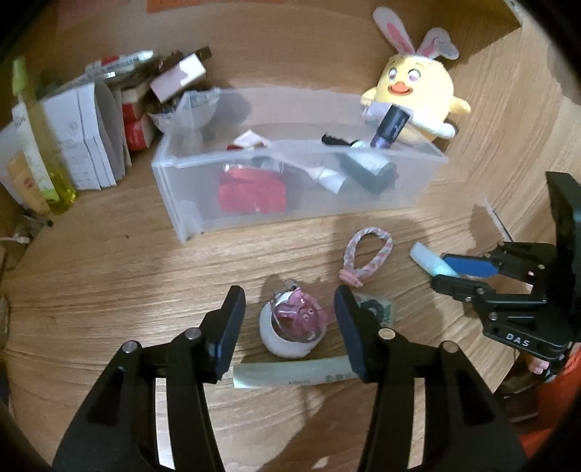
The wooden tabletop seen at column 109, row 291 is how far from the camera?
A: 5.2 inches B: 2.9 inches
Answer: A
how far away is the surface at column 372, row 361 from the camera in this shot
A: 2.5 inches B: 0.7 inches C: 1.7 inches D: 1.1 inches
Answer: A
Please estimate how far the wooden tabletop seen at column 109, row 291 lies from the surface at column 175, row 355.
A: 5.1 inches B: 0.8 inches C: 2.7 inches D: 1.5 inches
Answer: A
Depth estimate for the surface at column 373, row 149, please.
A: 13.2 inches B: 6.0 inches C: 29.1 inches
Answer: B
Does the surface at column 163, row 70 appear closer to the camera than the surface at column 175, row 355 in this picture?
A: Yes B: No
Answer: B
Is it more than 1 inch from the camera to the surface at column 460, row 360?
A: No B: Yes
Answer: B
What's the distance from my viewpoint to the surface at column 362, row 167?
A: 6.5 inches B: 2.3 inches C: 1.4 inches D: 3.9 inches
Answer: A
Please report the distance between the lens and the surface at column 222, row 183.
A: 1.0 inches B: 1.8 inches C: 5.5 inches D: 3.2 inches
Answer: C
